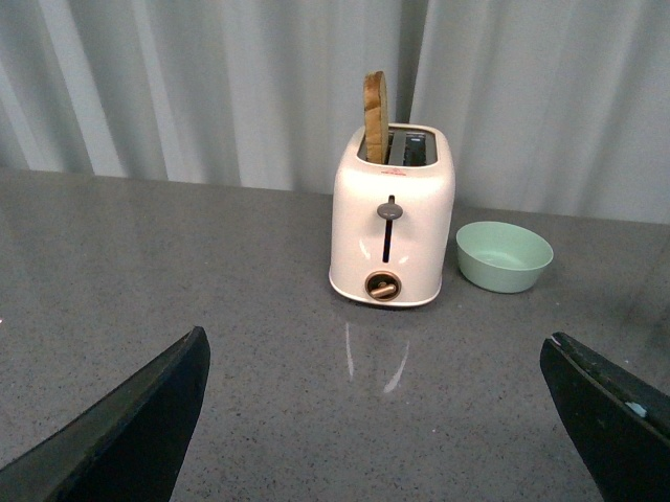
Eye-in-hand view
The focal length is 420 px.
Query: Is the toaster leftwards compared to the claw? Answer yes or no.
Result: no
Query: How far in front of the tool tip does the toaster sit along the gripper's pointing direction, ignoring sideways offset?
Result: Projected onto the approach axis, the distance from the fingertips to the toaster comes to 0.285 m.
